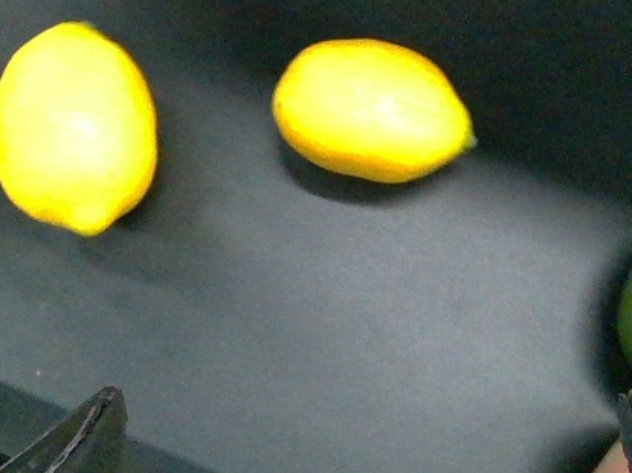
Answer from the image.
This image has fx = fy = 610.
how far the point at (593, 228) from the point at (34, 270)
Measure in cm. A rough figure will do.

26 cm.

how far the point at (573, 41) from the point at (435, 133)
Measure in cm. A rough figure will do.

11 cm.

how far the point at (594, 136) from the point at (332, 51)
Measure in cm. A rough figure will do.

13 cm.

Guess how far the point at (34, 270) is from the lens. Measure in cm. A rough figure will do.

29 cm.

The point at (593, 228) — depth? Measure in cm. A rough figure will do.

28 cm.

